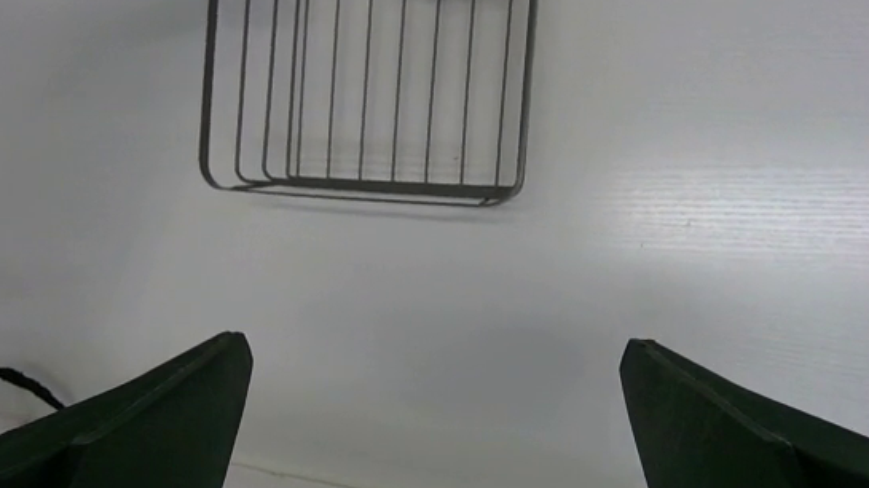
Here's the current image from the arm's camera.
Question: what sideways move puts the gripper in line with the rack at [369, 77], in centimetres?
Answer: I'd say 5.7 centimetres left.

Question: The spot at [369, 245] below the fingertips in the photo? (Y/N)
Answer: N.

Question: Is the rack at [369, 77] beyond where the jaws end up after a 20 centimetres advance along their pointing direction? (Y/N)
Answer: Y

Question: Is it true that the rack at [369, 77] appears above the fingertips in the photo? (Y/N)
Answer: Y.

